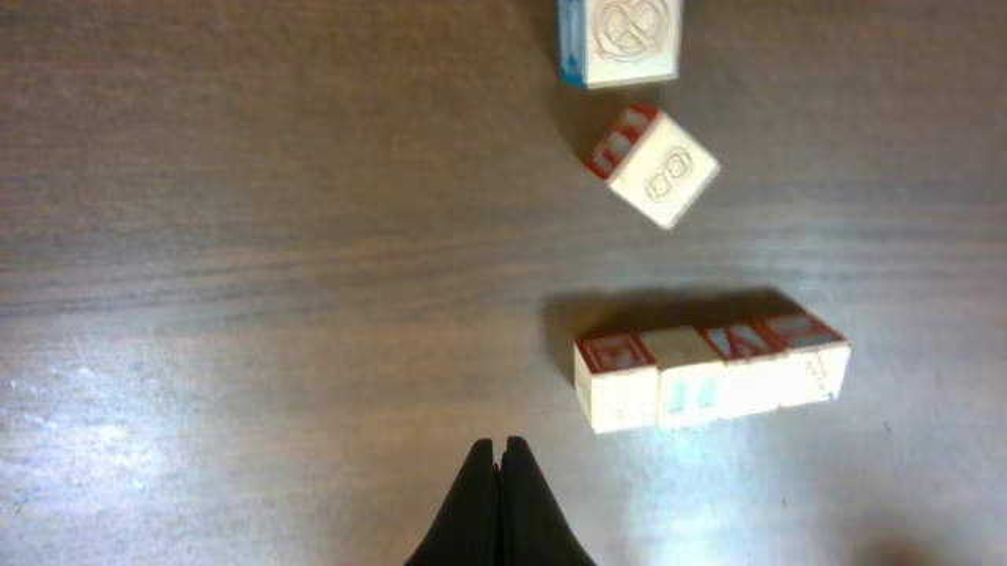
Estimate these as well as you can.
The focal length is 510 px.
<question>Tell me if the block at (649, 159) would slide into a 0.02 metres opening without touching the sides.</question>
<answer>No.</answer>
